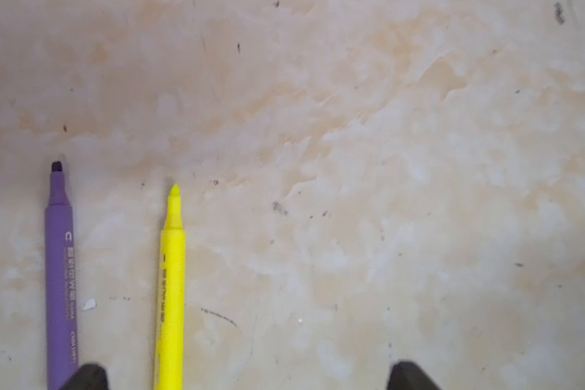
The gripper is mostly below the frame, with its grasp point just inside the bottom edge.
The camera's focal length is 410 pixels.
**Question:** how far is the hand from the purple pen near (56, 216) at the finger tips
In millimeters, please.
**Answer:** approx. 172 millimeters

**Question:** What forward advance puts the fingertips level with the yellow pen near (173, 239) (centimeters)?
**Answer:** approx. 13.0 centimeters

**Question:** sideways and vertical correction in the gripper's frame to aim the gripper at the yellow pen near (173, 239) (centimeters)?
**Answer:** left: 4.2 centimeters; down: 6.1 centimeters

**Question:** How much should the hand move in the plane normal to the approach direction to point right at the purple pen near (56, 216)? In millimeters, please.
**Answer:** left: 106 millimeters; down: 44 millimeters

